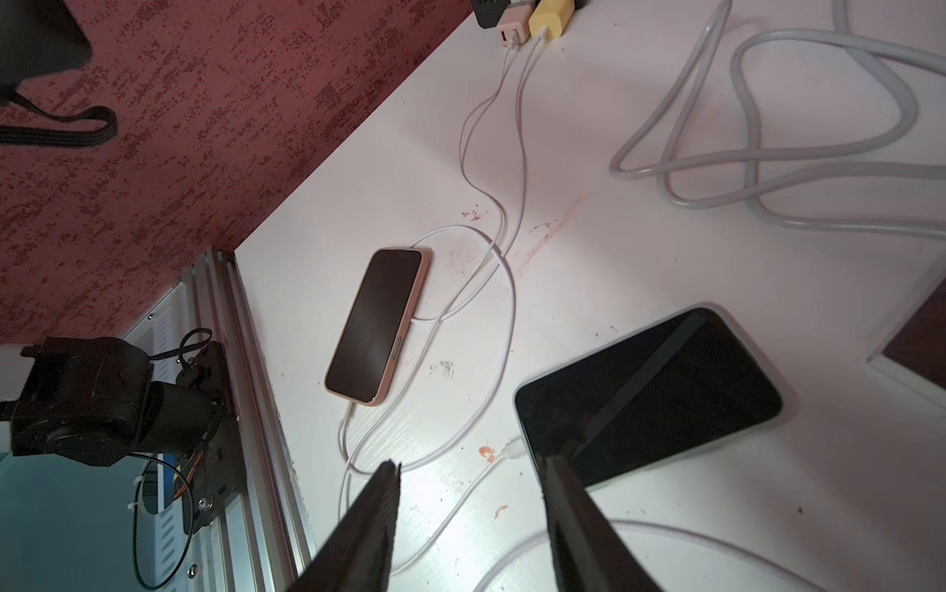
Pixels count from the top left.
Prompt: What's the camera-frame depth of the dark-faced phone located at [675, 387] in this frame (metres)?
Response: 0.210

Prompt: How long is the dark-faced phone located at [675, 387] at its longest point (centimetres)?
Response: 14.7

